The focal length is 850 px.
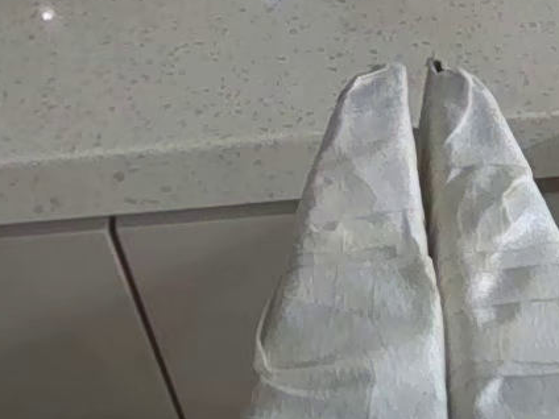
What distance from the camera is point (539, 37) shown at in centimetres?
35.2

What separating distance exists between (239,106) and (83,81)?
0.236 ft

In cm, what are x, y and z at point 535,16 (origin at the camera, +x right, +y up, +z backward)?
(11.3, 8.5, -36.2)

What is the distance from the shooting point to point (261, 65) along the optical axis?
36.4 cm

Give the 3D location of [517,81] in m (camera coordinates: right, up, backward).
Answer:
(0.096, 0.052, -0.335)

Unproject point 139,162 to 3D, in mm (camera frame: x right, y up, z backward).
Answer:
(-53, 18, -323)

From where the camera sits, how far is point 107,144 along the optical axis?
0.342 metres

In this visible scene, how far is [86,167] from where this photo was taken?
0.325 meters

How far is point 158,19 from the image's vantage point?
1.289 feet

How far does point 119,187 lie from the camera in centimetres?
32.5

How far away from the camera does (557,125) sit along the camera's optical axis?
32.0 cm

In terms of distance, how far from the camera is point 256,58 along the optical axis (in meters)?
0.367

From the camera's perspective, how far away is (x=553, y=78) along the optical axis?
332mm
